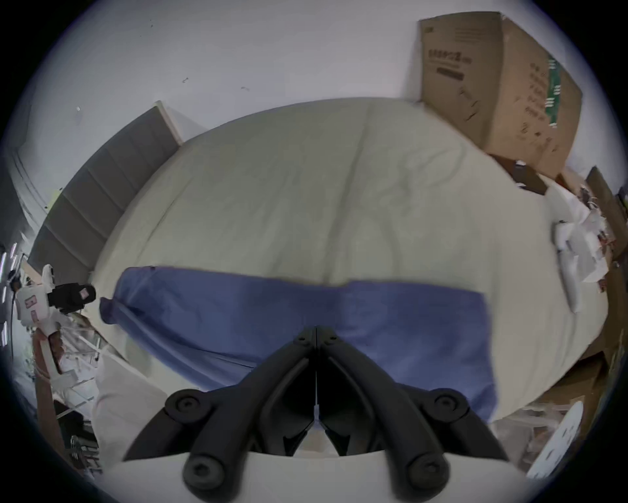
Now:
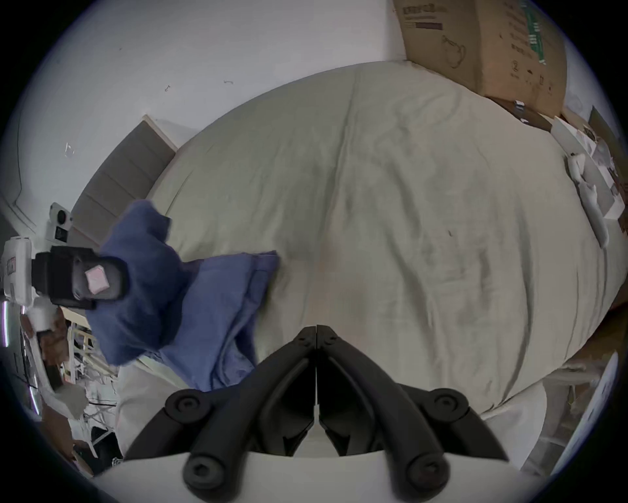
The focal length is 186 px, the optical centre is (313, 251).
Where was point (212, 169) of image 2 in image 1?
[216, 181]
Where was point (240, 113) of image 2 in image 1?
[250, 123]
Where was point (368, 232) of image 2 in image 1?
[359, 285]
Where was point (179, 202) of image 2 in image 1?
[178, 206]
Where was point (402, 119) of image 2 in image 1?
[405, 174]
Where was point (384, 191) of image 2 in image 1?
[378, 248]
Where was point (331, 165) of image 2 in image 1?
[335, 212]
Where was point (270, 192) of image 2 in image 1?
[275, 225]
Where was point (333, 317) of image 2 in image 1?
hidden
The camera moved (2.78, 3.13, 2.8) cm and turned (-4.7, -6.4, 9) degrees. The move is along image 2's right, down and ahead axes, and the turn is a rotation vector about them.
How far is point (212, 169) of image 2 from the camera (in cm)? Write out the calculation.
Same point in image 1: (216, 181)
Lens distortion: too large to triangulate
Depth ≈ 40.3 cm
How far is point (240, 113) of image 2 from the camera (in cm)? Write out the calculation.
Same point in image 1: (250, 123)
Lens distortion: too large to triangulate
Depth ≈ 64.0 cm
